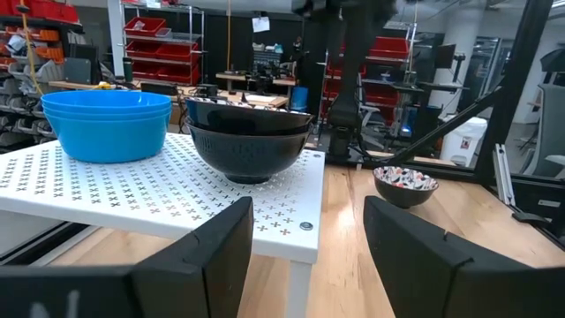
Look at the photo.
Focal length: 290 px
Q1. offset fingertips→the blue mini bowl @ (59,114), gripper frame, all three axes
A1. Go 0.213 m left, 0.009 m up and 0.156 m forward.

